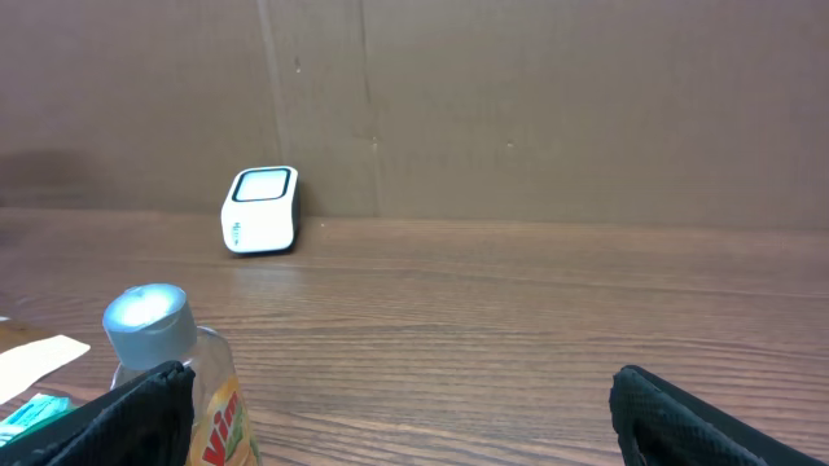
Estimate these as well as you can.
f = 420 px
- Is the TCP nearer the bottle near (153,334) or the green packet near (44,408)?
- The bottle.
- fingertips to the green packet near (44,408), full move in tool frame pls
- 0.276 m left, then 0.179 m down, then 0.155 m forward.
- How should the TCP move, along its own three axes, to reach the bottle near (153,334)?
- 0.103 m left, then 0.036 m down, then 0.062 m forward.
